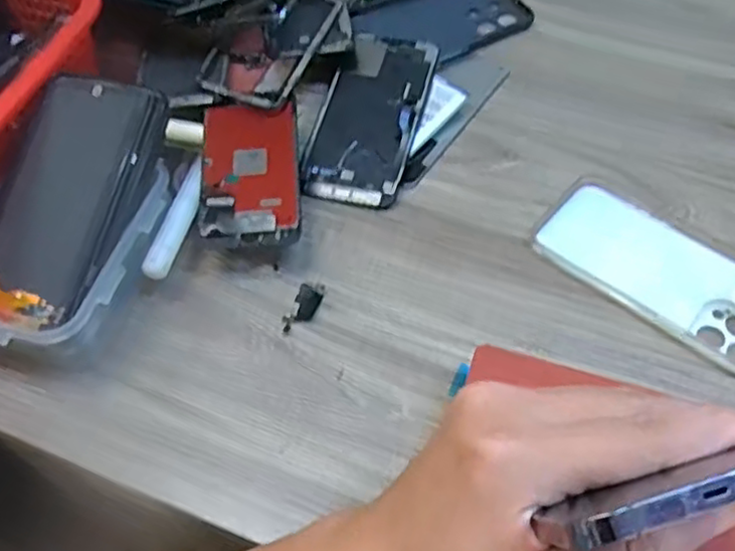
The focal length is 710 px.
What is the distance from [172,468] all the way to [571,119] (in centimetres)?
37.5

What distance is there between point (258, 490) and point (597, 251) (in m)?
0.26

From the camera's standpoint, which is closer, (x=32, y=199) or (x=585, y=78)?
(x=32, y=199)

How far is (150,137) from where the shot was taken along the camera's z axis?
428mm

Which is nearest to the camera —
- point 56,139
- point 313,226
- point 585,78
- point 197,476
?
point 197,476

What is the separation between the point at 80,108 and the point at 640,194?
366 mm

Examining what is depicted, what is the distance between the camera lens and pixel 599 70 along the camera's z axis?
56.6cm

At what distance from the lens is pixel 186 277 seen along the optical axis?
1.498 ft

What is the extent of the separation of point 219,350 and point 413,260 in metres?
0.14

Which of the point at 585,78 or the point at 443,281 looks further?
the point at 585,78

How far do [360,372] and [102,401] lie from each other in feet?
0.48

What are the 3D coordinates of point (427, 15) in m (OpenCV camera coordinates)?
(0.051, -0.219, 0.595)

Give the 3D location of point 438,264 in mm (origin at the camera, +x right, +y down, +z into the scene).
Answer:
(47, -7, 460)

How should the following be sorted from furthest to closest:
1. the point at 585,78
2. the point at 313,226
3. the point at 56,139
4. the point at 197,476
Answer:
the point at 585,78, the point at 313,226, the point at 56,139, the point at 197,476

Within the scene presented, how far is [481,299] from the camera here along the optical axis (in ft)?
1.45

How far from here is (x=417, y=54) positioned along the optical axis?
1.789ft

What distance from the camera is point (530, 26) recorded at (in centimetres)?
59.2

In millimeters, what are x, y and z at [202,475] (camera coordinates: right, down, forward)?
(-88, 107, 383)

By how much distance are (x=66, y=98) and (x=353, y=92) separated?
20.5 cm

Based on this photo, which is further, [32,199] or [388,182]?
[388,182]

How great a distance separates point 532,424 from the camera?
231mm

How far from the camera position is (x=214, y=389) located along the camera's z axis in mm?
414

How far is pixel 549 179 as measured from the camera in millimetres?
499
